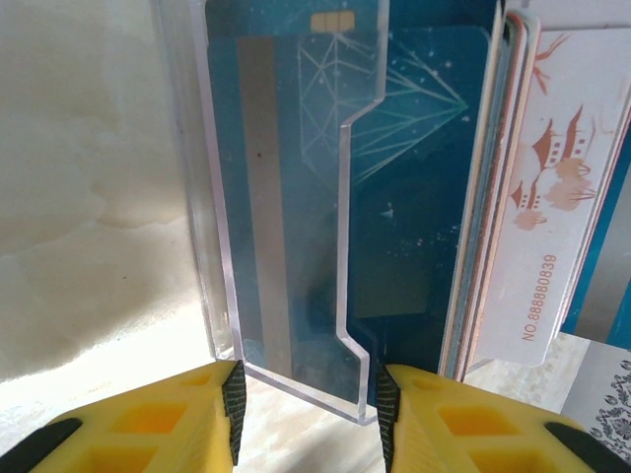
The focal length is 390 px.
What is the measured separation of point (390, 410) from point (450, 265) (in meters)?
0.034

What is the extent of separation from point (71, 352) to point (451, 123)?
95mm

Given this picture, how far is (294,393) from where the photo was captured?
0.102 m

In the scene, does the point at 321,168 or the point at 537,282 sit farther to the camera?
the point at 537,282

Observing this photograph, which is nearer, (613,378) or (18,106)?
(18,106)

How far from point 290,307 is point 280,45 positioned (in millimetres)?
54

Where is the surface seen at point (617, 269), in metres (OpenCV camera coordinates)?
(0.088, 0.008, 0.109)

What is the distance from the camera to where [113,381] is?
10.0cm

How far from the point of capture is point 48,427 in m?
0.061

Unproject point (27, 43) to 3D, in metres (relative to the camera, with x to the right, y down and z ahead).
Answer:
(-0.050, -0.035, 0.068)

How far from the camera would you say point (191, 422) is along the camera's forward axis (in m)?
0.063

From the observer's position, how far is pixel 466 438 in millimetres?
59

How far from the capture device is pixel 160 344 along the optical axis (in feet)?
0.345

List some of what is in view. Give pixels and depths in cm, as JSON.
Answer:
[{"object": "rack", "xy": [287, 297], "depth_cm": 8.8}]

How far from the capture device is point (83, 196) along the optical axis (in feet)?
0.267

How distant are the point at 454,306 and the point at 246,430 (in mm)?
99

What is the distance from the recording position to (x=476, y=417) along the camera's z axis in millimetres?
70

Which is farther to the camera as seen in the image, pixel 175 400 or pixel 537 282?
pixel 537 282
